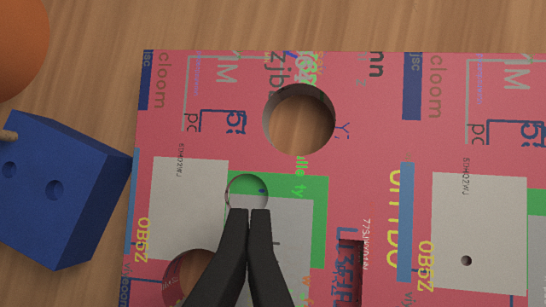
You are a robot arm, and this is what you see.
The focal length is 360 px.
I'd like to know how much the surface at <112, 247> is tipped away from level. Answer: 0 deg
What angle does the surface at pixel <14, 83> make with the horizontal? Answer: 86 deg
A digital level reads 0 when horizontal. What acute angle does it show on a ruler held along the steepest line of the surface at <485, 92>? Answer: 0 deg
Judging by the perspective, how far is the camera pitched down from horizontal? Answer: 80 deg
